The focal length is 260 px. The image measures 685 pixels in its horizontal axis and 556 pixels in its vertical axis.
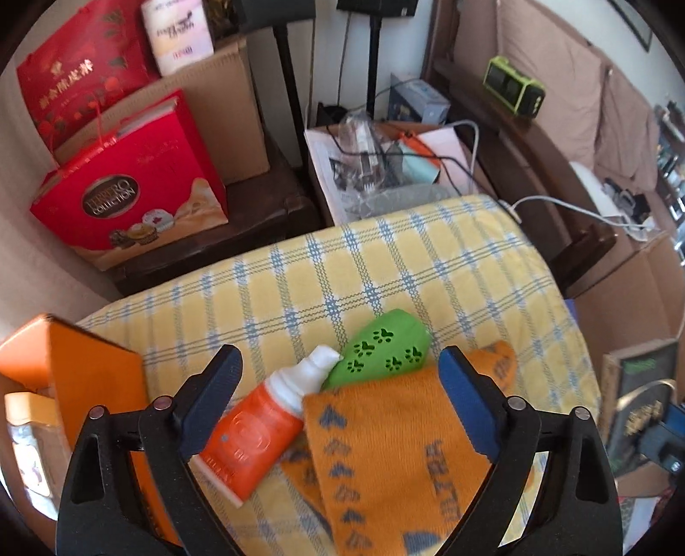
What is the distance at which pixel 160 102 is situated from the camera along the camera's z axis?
22.9 cm

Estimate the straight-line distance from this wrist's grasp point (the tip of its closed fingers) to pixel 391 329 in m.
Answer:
0.034

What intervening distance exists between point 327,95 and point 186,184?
0.532 meters

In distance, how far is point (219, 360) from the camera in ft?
0.299

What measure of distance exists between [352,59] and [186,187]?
1.868 ft

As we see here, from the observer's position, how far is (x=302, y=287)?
0.178 m

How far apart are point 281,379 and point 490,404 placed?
0.316 ft

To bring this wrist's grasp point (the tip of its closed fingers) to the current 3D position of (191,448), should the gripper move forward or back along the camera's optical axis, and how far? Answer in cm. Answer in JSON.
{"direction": "back", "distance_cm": 7.2}

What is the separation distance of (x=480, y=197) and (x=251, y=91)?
1.164 ft

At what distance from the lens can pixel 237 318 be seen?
6.60 inches

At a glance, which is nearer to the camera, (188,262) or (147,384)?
(147,384)

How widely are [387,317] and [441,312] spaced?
0.141ft

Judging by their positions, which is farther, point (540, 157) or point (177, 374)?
point (540, 157)

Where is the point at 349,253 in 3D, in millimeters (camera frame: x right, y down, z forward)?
(7, -19, 189)

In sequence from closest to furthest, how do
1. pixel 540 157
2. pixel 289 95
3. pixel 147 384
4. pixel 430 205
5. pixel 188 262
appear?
pixel 147 384 → pixel 430 205 → pixel 540 157 → pixel 188 262 → pixel 289 95

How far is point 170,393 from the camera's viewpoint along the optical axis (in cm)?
14.3

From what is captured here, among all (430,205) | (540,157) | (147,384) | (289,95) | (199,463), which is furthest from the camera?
(289,95)

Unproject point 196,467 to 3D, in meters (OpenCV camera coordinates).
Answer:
(-0.094, 0.122, 0.121)

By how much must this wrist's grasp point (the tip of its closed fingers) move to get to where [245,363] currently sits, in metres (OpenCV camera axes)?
(-0.060, 0.018, 0.025)

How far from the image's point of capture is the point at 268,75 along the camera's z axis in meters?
0.490

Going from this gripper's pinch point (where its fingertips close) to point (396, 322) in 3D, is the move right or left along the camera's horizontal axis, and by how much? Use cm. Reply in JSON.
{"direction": "right", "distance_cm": 3.3}

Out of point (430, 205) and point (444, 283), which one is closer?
point (444, 283)

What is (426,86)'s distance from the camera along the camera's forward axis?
1.810 ft

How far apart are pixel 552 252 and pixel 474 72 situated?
1.709ft

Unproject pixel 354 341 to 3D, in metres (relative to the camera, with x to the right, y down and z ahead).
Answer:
(0.008, 0.035, 0.149)

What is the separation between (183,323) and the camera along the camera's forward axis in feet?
0.540

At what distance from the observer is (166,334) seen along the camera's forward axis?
0.161m
